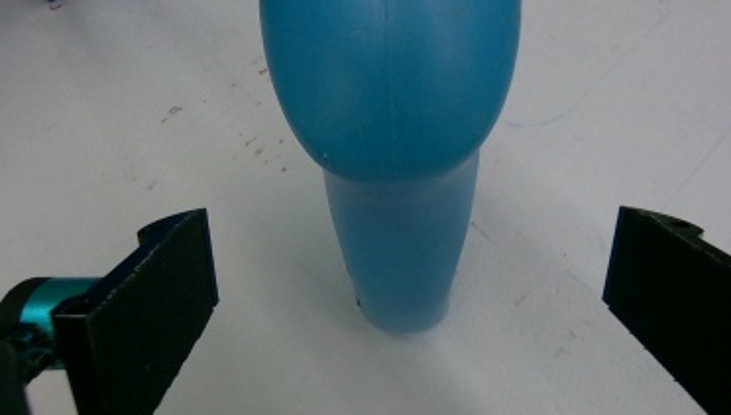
Question: is the spot at pixel <478, 2> more distant from the lens than the spot at pixel <250, 89>
Yes or no?
Answer: No.

Question: Which one is closer up, the spot at pixel <555, 368> or the blue bottle at <393, 130>? Use a full sentence.
Answer: Comparing the spot at pixel <555, 368> and the blue bottle at <393, 130>, the smaller distance from the camera belongs to the blue bottle at <393, 130>.

Question: Depth reading at the spot at pixel <59, 270>? Answer in metres. No need to be exact. Use a full sentence.
Answer: The spot at pixel <59, 270> lies at roughly 0.24 metres from the camera.

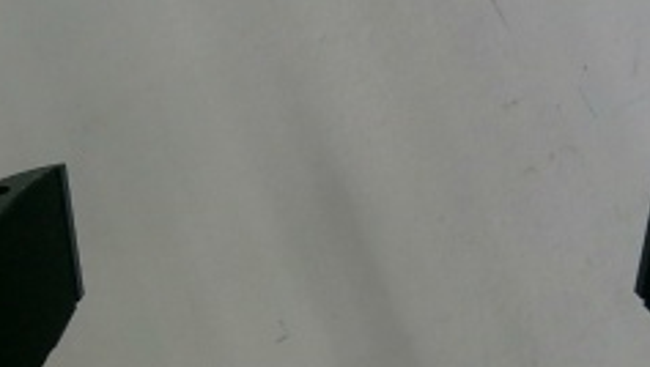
Question: is the white sheet at <330, 67> more distant from the lens than the spot at pixel <56, 258>
Yes or no?
Answer: Yes.

Question: Which one is closer up, the spot at pixel <174, 1> or the spot at pixel <34, 231>? Use a full sentence.
Answer: Comparing the spot at pixel <174, 1> and the spot at pixel <34, 231>, the smaller distance from the camera belongs to the spot at pixel <34, 231>.

Question: Depth reading at the spot at pixel <209, 20>? Answer in metres. No need to be exact. Use a full sentence.
Answer: The spot at pixel <209, 20> lies at roughly 0.24 metres from the camera.

